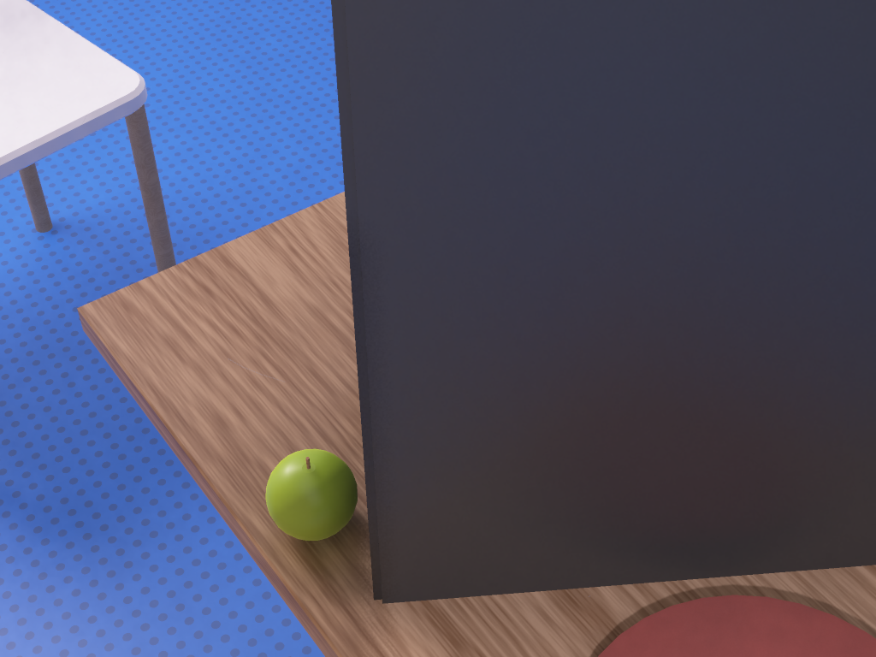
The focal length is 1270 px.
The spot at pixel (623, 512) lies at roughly 81.4 centimetres from the camera.
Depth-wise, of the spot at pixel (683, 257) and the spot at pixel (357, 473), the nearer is the spot at pixel (683, 257).
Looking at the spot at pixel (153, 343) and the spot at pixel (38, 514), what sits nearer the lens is the spot at pixel (153, 343).
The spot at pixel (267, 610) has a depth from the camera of 161.2 centimetres.
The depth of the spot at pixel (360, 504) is 92.2 centimetres.
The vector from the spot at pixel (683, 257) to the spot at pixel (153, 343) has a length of 52.5 centimetres.
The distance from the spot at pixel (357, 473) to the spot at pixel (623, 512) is 22.0 centimetres.
